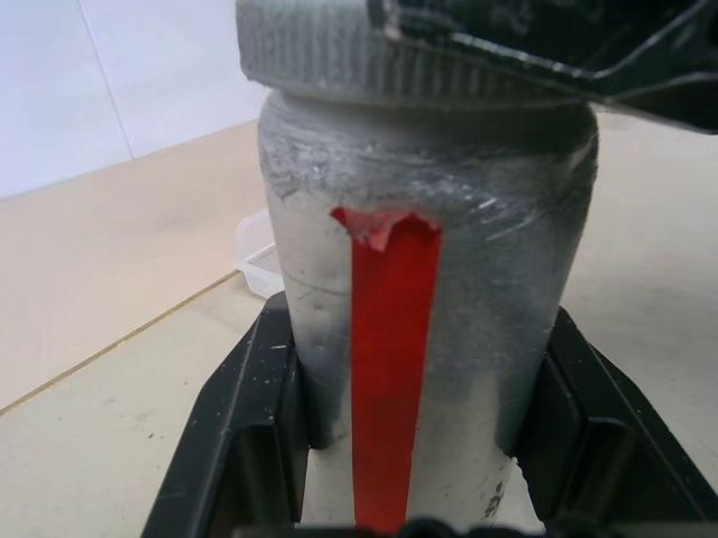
Question: Need depth of the silvery-grey jar @ (448, 279) from the camera. Report lengths in centimeters.
Answer: It's about 5.4 cm away.

Question: Need depth of point (263, 400) from the camera. Report lengths in centimeters.
Answer: It's about 6.1 cm away.

Question: Need depth of point (585, 471) from the camera. Report lengths in centimeters.
Answer: It's about 6.3 cm away.

Question: Need depth of point (342, 516) from the camera. Report lengths in centimeters.
Answer: It's about 8.4 cm away.

Question: Need depth of point (282, 356) from the camera. Report lengths in centimeters.
Answer: It's about 6.7 cm away.

Question: Need depth of point (128, 317) from the camera. Report lengths in centimeters.
Answer: It's about 26.5 cm away.

